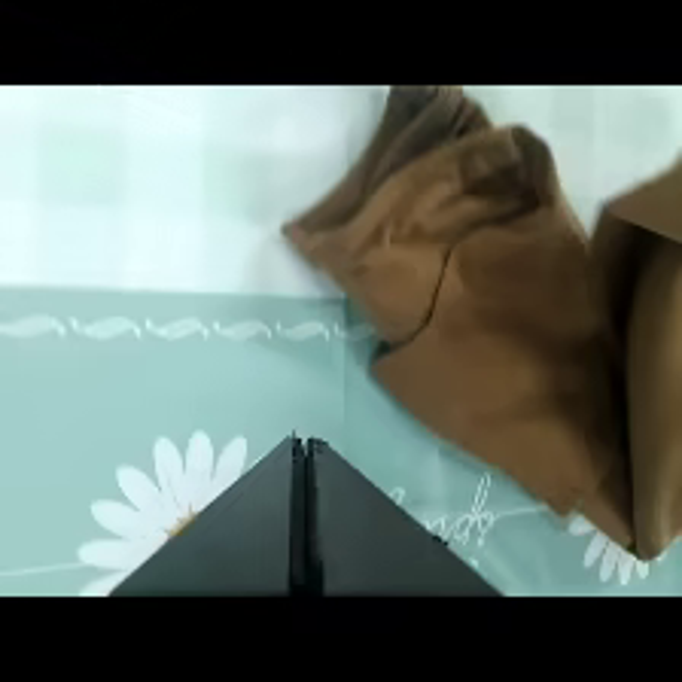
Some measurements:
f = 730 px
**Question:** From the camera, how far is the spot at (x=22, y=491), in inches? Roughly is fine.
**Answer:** roughly 13 in

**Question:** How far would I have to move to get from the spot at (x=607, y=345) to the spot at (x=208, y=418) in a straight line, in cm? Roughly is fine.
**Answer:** roughly 24 cm

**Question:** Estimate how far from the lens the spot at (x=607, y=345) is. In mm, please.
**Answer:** roughly 436 mm

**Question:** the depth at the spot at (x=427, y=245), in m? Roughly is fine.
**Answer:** roughly 0.42 m

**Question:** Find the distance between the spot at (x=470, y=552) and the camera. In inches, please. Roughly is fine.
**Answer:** roughly 17 in

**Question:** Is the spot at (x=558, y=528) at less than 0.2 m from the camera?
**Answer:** no

